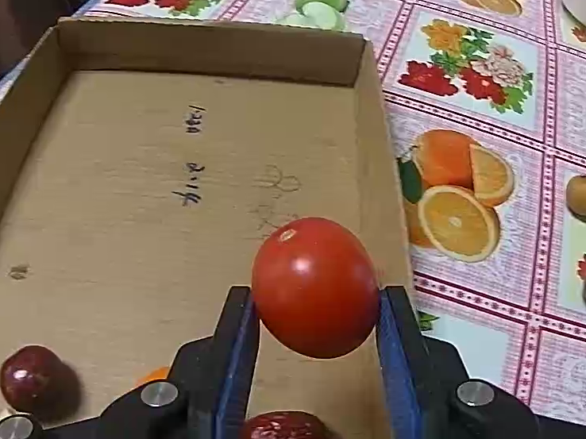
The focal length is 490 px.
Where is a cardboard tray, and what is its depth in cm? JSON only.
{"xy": [213, 67], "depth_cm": 30.4}
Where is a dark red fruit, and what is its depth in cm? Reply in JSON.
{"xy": [36, 377], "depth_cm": 15.4}
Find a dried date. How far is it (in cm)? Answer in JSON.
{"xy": [285, 438], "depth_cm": 15.9}
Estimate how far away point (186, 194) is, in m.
0.245
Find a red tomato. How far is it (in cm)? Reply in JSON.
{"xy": [314, 286], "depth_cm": 10.8}
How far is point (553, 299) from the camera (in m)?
0.227
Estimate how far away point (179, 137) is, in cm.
27.0
